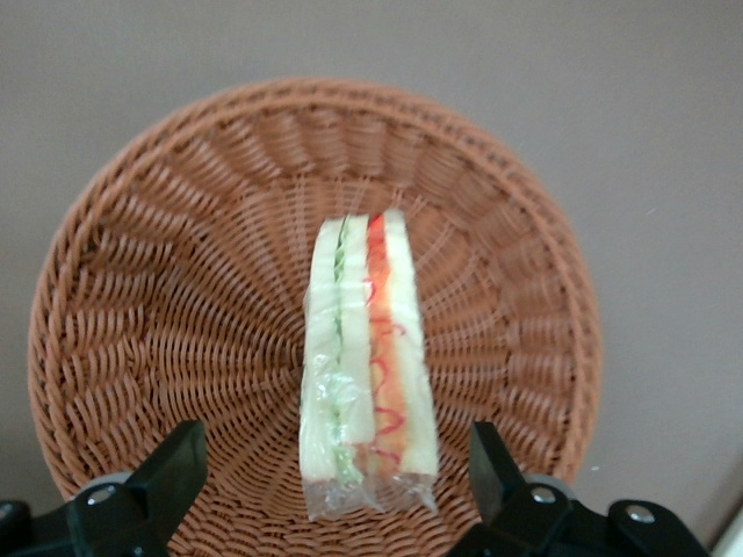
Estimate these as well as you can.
### How close are the fingertips to the sandwich at pixel (366, 361), distance-wise (centimetres)? Round it.
3cm.

### Could you estimate how far the basket at pixel (152, 291) is from the camera (centimetres)? Round it.
26cm.

### how much do i slide the jaws over and up or down so they're lined up on the basket at pixel (152, 291)
Answer in centimetres. Round it.
12cm left; 3cm up.

